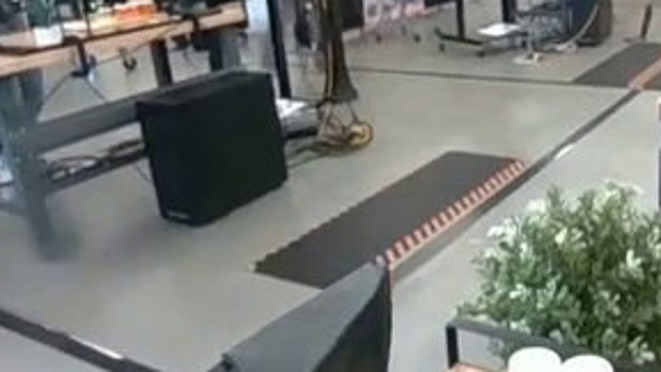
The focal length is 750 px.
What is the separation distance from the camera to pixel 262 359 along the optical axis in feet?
0.254

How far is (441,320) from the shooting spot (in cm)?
238.9

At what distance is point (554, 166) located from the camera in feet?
11.103

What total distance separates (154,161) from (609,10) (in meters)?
3.508

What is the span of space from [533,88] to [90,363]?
315.7cm

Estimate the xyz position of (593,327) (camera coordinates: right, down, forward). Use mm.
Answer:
(183, 100, 498)

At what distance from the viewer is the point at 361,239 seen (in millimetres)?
3020

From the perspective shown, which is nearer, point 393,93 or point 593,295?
point 593,295

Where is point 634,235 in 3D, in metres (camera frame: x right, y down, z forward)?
(0.220, 0.037, 0.512)

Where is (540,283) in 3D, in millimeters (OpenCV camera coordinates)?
(151, 71, 521)

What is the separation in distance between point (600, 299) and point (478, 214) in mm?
2596

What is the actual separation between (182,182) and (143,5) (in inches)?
33.16

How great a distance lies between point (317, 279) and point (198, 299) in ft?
1.358

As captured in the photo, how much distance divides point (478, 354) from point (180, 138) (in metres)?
2.831

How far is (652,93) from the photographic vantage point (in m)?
4.200

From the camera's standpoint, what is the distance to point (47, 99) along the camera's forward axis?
330.4cm

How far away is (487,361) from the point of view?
18.92 inches

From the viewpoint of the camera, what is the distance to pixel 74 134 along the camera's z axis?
3.243 meters

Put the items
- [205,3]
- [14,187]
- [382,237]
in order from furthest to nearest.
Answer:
[205,3], [14,187], [382,237]

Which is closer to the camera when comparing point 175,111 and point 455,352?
point 455,352

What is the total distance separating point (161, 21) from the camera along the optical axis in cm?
332.0

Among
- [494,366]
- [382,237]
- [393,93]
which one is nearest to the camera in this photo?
[494,366]

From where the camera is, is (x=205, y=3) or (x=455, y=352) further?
(x=205, y=3)
